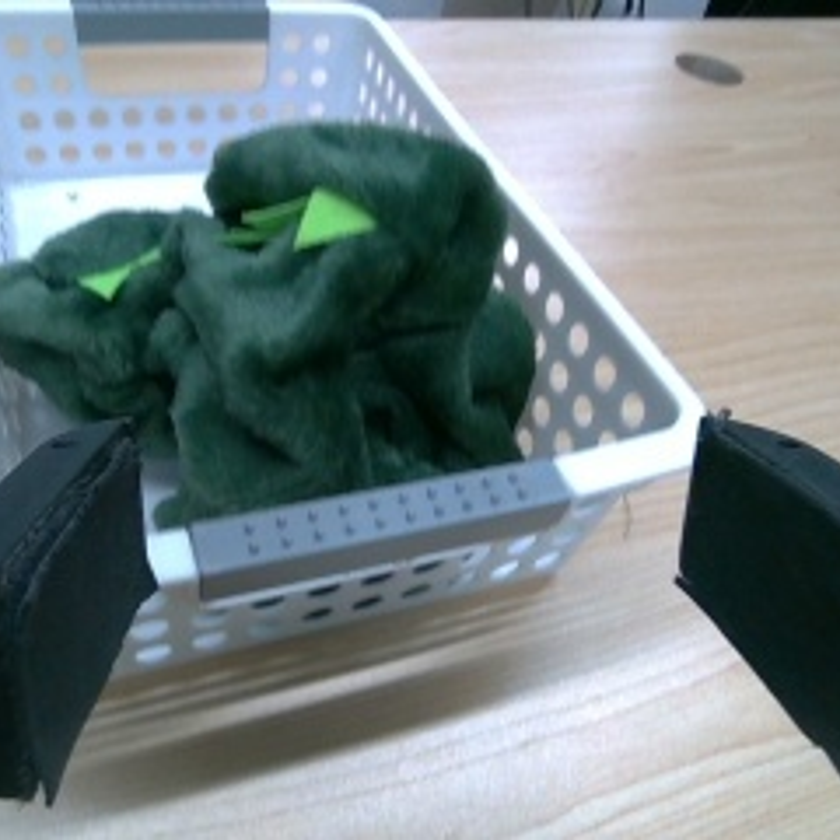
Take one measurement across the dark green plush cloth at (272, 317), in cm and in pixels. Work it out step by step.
True size: about 13.7 cm
Opposite edges: (15, 366), (490, 276)
Apparent size = sqrt((490 - 15)^2 + (366 - 276)^2) = 483 px
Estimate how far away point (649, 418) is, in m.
0.194
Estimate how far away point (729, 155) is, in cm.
44.5
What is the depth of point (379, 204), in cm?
17.8
